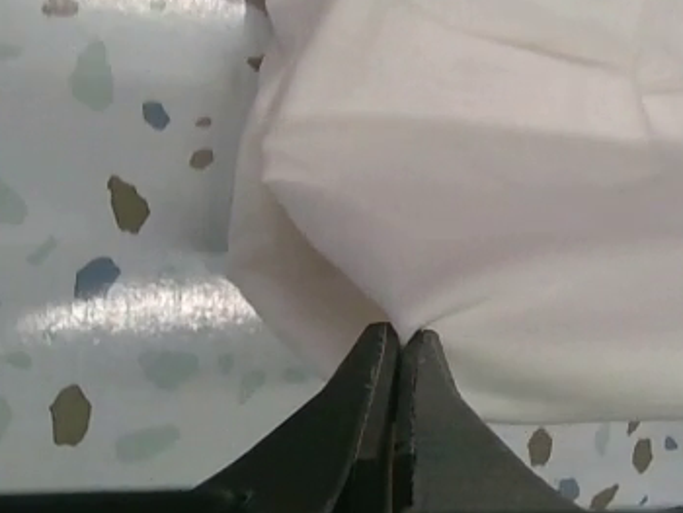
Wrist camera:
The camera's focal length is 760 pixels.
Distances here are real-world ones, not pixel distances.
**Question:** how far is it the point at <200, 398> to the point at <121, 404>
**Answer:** 2.6 cm or so.

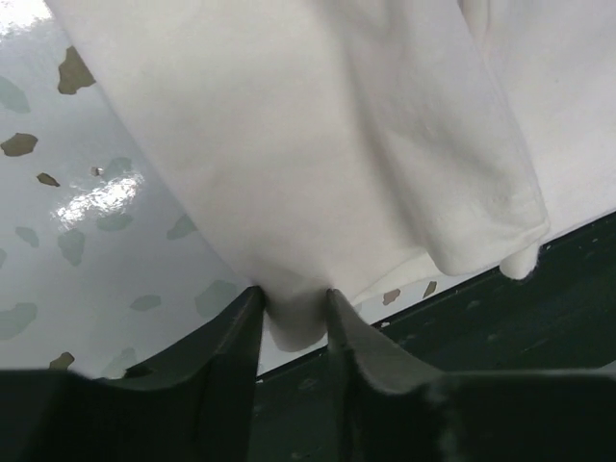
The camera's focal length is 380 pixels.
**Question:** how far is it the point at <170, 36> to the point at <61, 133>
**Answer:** 4.5 cm or so.

